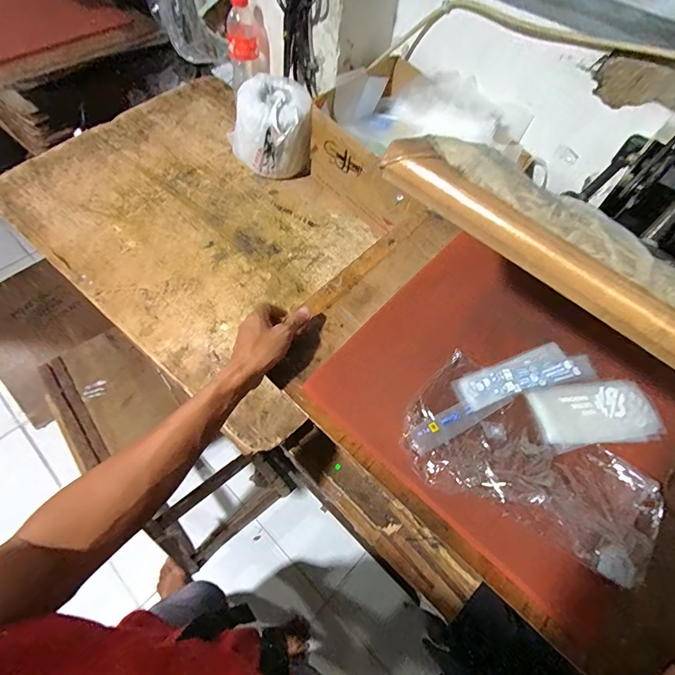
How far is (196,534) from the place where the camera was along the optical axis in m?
1.30

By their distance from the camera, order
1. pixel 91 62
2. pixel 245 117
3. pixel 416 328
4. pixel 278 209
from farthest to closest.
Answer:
pixel 91 62, pixel 278 209, pixel 245 117, pixel 416 328

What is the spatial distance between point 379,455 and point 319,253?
0.49 metres

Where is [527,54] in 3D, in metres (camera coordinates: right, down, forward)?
(0.325, -0.484, 0.662)

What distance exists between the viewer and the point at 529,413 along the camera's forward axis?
1.546ft

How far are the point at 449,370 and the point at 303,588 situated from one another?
110.8 cm

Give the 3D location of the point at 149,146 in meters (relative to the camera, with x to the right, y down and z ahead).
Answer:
(-0.430, -0.438, 0.887)

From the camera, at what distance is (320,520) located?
133.3 centimetres

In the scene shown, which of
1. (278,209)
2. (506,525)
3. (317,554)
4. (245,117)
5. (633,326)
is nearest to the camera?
(633,326)

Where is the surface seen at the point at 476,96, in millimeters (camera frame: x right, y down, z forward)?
(274, -474, 763)

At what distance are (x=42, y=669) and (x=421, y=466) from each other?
33.7 cm

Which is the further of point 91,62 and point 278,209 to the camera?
point 91,62

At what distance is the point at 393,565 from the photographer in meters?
0.60

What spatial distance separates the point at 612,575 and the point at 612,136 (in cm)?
66.9

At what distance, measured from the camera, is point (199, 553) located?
122.1cm

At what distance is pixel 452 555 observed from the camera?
1.878 feet

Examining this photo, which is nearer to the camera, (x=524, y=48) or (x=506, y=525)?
(x=506, y=525)

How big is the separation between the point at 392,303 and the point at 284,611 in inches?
45.21

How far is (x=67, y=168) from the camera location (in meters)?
0.83

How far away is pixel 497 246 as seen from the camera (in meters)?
0.26

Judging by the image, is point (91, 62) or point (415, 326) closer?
point (415, 326)

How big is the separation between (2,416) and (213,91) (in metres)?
1.51

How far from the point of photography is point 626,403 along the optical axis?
0.48m
